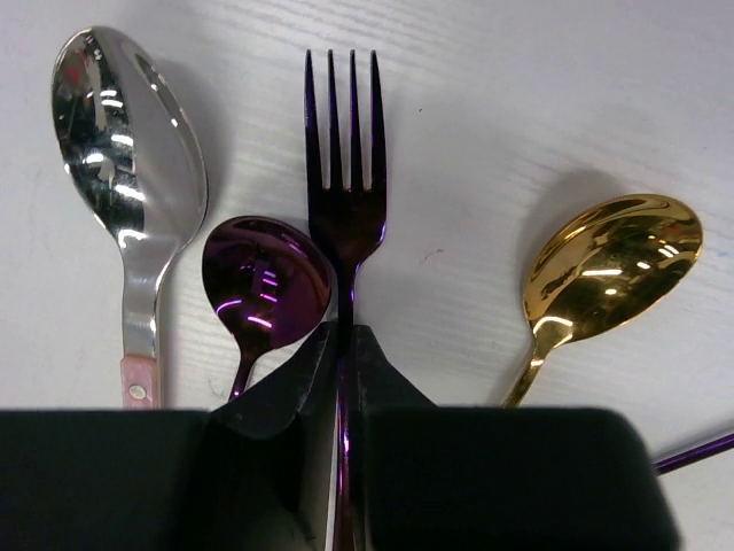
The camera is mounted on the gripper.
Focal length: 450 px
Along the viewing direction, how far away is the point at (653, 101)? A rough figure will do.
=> Around 12 centimetres.
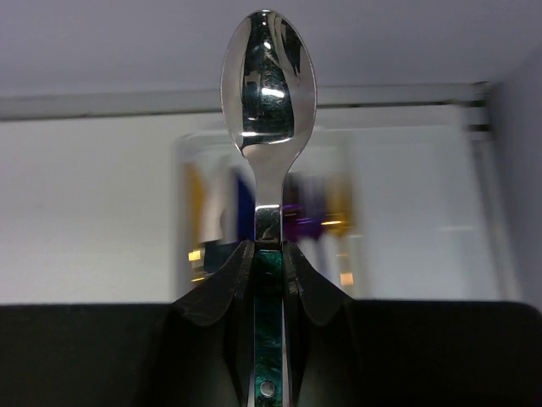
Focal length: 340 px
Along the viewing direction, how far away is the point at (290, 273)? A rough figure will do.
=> Around 10 centimetres.
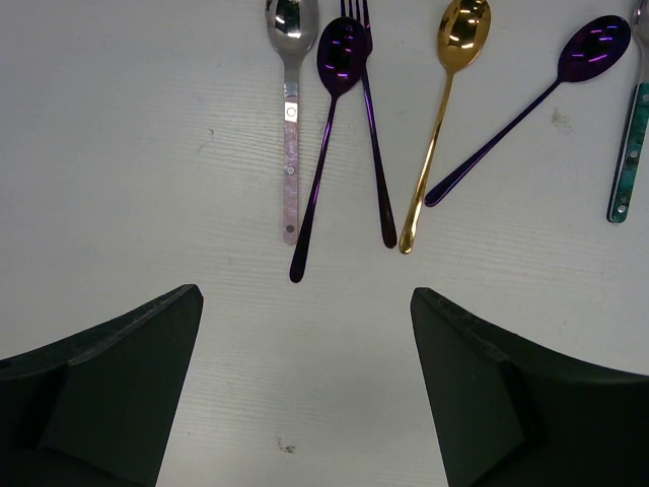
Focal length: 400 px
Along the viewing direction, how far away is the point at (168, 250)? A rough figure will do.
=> Around 32 centimetres.
